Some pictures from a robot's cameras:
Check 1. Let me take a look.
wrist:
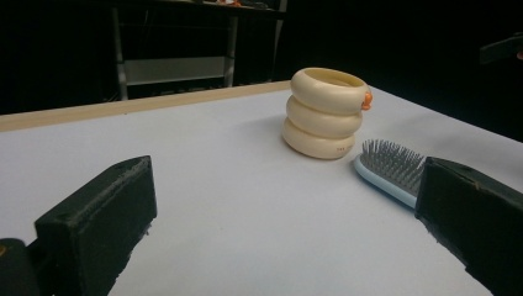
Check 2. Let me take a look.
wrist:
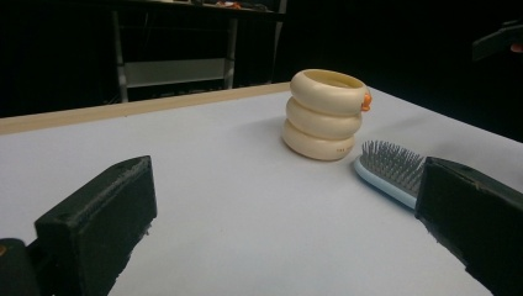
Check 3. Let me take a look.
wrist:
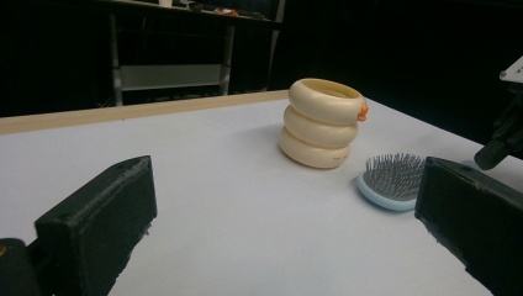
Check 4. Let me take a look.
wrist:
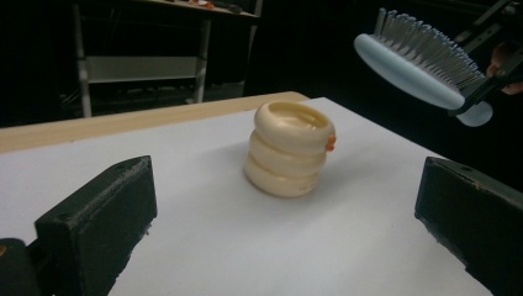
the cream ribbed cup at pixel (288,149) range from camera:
30.6 centimetres
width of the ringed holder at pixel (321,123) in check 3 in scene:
9.6 centimetres
